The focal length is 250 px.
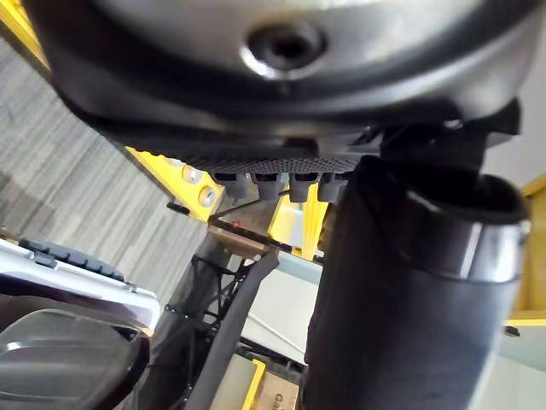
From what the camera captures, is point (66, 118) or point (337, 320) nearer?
point (337, 320)

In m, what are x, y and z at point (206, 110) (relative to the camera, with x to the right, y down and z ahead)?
(-0.015, -0.020, 0.048)

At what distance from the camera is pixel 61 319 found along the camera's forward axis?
0.248 metres

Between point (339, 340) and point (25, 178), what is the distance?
919 mm

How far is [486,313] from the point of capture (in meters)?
0.046

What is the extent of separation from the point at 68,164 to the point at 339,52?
3.189 feet

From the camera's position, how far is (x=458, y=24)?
0.123ft

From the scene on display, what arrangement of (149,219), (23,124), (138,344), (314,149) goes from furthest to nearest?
(149,219) → (23,124) → (138,344) → (314,149)

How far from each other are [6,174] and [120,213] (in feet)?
1.360

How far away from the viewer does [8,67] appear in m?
0.538

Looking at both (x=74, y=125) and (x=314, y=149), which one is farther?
(x=74, y=125)

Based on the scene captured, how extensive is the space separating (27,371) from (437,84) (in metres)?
0.363

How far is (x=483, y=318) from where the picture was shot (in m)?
0.046

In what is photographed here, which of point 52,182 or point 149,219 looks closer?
point 52,182

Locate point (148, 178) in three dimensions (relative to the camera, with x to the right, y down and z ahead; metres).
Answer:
(-0.587, -0.176, 1.104)

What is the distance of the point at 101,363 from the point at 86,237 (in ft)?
2.462

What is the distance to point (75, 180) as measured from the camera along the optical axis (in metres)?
0.790

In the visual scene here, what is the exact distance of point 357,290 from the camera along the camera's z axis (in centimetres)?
5.5

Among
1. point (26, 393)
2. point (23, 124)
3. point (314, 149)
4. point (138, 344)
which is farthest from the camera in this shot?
point (23, 124)

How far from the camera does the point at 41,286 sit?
0.805 ft

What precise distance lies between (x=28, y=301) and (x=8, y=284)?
2.5cm

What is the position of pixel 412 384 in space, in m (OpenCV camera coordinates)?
(0.026, 0.034, 0.052)

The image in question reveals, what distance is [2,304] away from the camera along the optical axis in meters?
0.202
